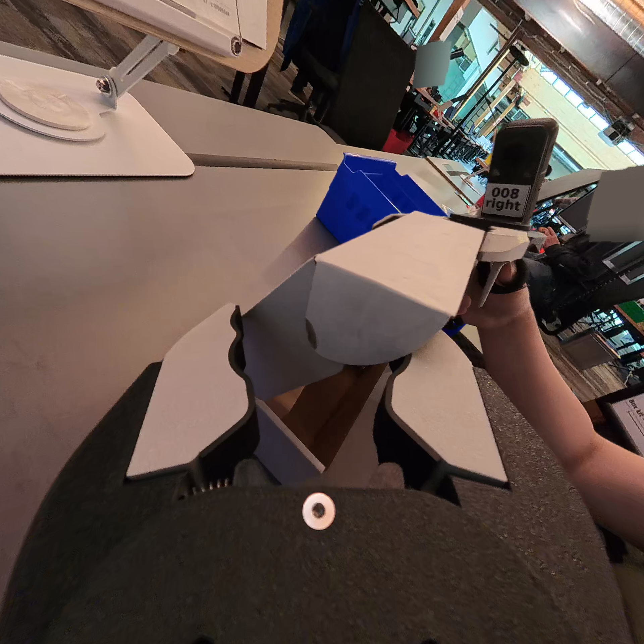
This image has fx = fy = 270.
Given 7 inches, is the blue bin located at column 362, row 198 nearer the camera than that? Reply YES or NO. NO
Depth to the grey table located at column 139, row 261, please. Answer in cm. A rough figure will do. 23 centimeters
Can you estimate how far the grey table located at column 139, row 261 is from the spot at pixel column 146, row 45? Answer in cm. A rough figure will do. 21 centimeters
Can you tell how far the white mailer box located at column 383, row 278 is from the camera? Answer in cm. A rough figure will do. 9 centimeters
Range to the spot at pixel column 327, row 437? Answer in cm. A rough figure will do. 23 centimeters
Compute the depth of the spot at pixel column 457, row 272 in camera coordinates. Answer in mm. 108 millimeters
